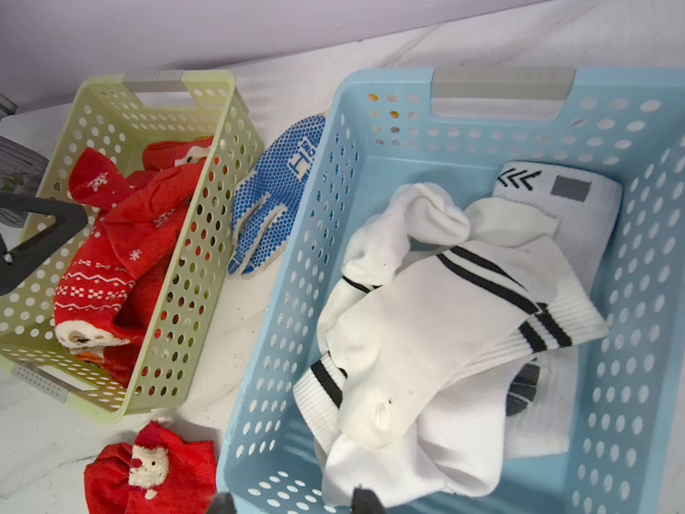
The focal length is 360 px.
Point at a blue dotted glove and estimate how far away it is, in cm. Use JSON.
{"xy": [266, 203], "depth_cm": 35.5}
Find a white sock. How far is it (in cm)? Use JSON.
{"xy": [578, 196], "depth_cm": 25.5}
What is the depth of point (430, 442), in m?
0.220
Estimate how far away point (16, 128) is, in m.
0.587
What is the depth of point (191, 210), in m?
0.295
